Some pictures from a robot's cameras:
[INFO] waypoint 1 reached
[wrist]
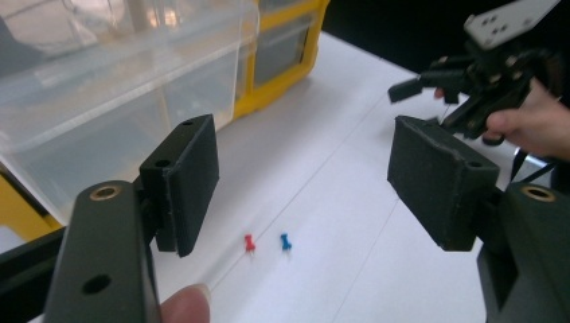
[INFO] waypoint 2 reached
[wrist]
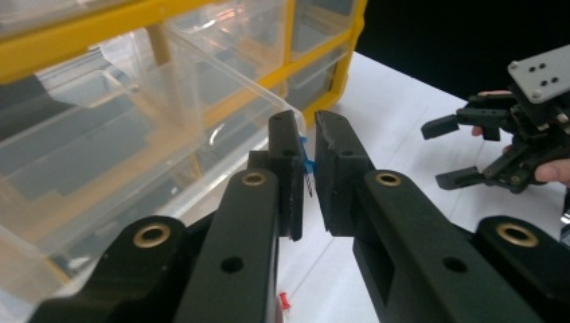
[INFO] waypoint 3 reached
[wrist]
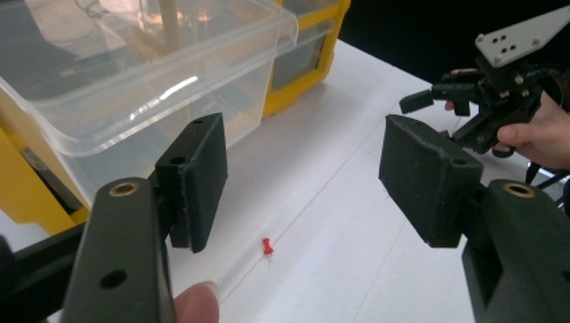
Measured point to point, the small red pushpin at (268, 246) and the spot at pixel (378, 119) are 27 centimetres apart.
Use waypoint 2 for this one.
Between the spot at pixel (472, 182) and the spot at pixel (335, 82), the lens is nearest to the spot at pixel (472, 182).
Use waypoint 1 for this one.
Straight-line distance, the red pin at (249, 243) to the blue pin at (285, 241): 3 centimetres.
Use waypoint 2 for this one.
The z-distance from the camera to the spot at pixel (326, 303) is 27 centimetres.
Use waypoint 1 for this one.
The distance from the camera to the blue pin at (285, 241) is 27 centimetres.
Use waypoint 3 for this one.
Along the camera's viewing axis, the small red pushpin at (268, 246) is 27 centimetres out.
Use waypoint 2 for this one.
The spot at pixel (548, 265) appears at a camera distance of 5 centimetres.
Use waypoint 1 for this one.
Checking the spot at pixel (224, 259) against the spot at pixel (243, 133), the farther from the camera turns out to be the spot at pixel (243, 133).
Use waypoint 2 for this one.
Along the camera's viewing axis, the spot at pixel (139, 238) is 6 centimetres out.
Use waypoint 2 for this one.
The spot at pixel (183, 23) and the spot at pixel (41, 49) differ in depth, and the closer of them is the spot at pixel (41, 49).
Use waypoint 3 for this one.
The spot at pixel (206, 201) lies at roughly 9 centimetres from the camera.
